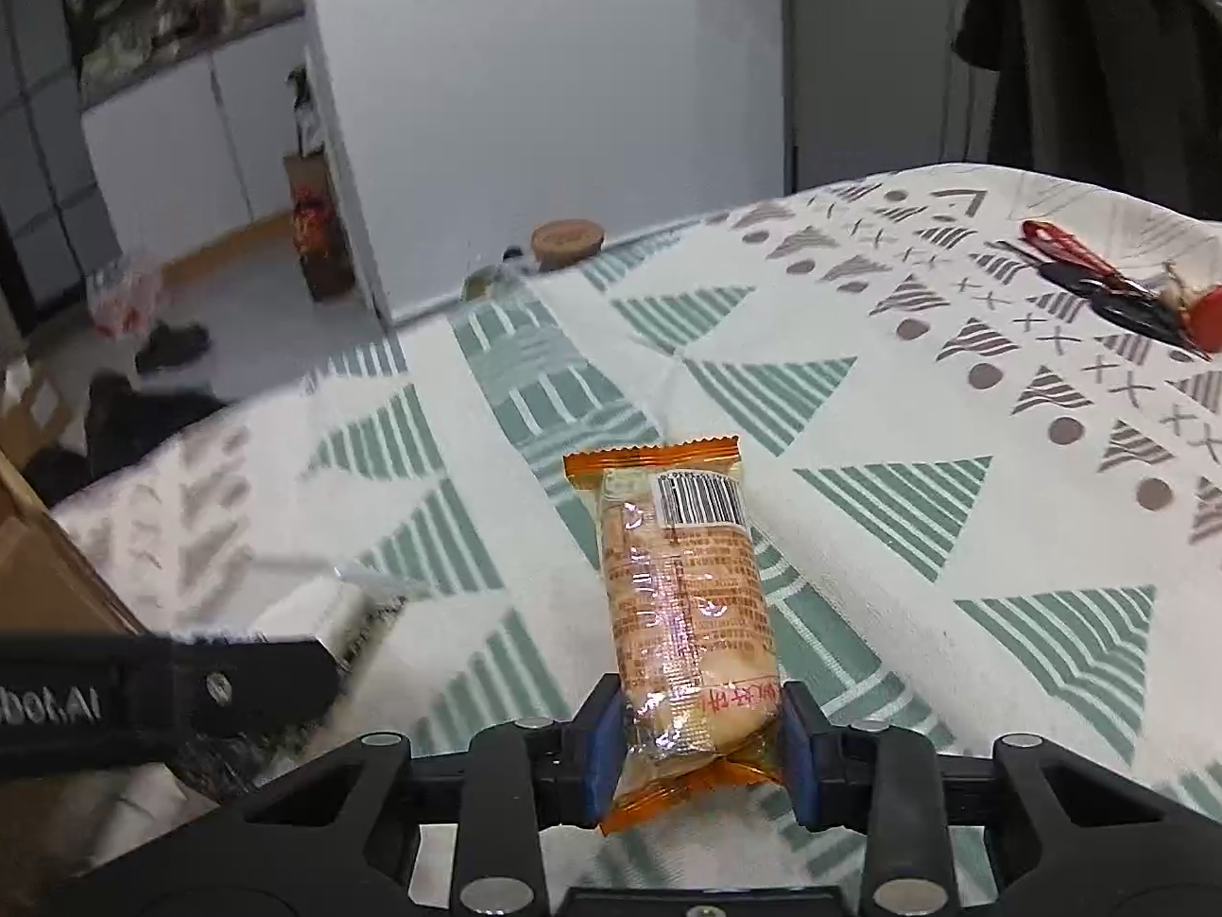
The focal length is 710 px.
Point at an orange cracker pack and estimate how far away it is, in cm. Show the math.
Pixel: (693, 635)
Edges: (613, 639), (768, 623)
Size in pixels = sqrt((768 - 613)^2 + (639 - 623)^2) = 156 px
True size: about 3.1 cm
Distance from the camera = focal length * true size / size in pixels = 710 * 3.1 / 156 = 14.1 cm
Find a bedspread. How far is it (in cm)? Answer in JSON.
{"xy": [1013, 511], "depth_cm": 22.5}
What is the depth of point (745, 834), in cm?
16.0
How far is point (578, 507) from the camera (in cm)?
24.9
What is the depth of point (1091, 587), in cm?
19.8
